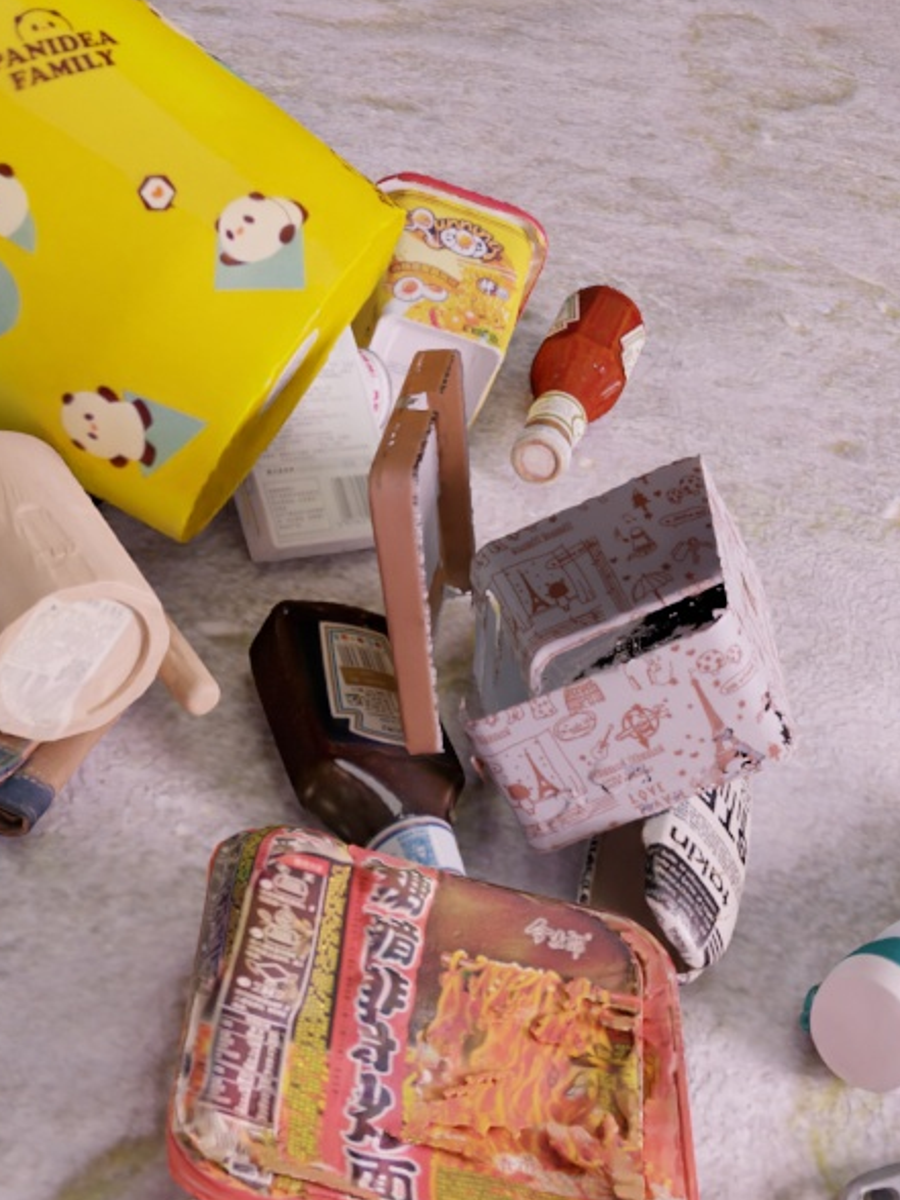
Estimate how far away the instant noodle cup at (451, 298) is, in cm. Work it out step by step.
Opposite edges: (472, 190), (394, 393)
Physical size ≈ 12.9 cm
Size in pixels = √((472 − 394)² + (393 − 190)²) = 217 px
Focal length ≈ 1870 px
Depth = focal length × physical size ÷ size in pixels = 1870 × 12.9 ÷ 217 = 111.2 cm
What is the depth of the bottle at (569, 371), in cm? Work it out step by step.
Opposite edges: (626, 294), (519, 477)
Physical size ≈ 13.0 cm
Size in pixels = √((626 − 519)² + (477 − 294)²) = 212 px
Depth = focal length × physical size ÷ size in pixels = 1870 × 13.0 ÷ 212 = 114.7 cm
